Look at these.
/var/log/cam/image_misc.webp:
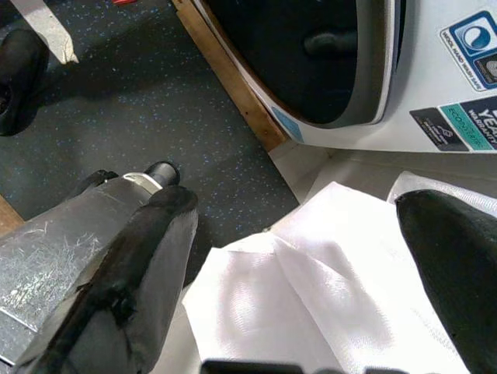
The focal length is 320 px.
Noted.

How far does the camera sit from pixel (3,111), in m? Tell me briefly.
The image puts pixel (3,111) at a depth of 0.547 m.

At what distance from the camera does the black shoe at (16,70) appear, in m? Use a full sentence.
As far as I can tell, the black shoe at (16,70) is 0.550 m from the camera.

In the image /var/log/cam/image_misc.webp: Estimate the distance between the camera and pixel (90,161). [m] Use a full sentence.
From where the picture was taken, pixel (90,161) is about 0.623 m away.

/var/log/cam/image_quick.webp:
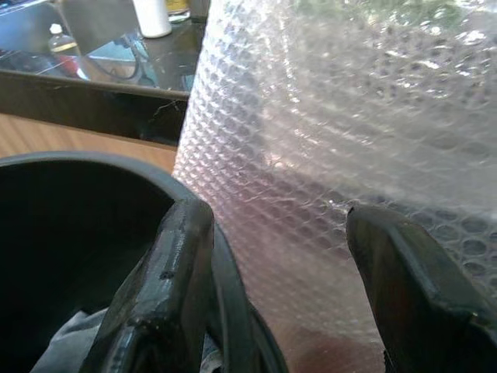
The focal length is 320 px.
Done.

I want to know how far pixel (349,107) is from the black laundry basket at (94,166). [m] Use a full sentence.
The distance of pixel (349,107) from the black laundry basket at (94,166) is about 0.139 m.

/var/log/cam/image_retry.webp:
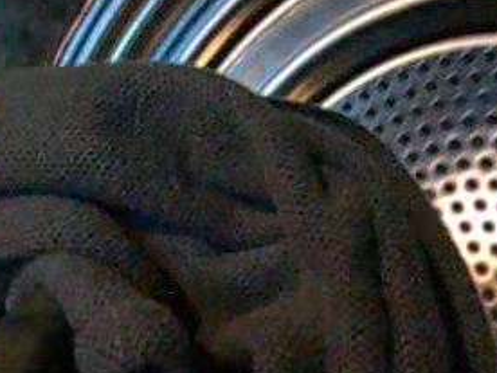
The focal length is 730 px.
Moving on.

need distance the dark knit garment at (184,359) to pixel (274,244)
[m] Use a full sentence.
The distance of the dark knit garment at (184,359) from pixel (274,244) is about 0.022 m.

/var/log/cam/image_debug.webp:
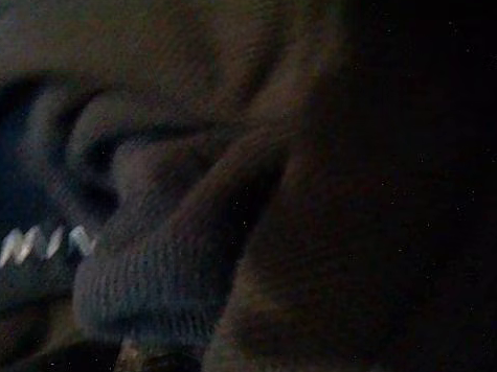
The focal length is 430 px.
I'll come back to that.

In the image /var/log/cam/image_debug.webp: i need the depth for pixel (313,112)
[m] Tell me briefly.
The distance from the camera to pixel (313,112) is 0.085 m.

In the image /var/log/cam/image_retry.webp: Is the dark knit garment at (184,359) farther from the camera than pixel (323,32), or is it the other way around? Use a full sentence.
Of the dark knit garment at (184,359) and pixel (323,32), the more remote from the camera is pixel (323,32).

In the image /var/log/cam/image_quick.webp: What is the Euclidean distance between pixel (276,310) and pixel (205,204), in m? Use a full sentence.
Measured point to point, pixel (276,310) and pixel (205,204) are 0.135 m apart.

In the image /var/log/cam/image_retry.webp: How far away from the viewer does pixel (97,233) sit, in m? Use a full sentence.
Relative to the camera, pixel (97,233) sits at a depth of 0.090 m.

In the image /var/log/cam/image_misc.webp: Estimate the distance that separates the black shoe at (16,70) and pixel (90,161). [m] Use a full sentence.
The straight-line distance between the black shoe at (16,70) and pixel (90,161) is 0.193 m.

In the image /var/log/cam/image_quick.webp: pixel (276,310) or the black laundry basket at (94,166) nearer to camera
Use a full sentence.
Of pixel (276,310) and the black laundry basket at (94,166), the shallower in depth is the black laundry basket at (94,166).

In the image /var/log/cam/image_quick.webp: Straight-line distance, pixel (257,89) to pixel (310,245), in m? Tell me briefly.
The estimated distance from pixel (310,245) to pixel (257,89) is 0.085 m.

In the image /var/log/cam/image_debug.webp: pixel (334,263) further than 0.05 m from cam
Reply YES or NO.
YES

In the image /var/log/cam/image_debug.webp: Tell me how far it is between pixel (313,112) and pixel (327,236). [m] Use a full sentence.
Taking depth into account, pixel (313,112) and pixel (327,236) are 0.025 m apart.

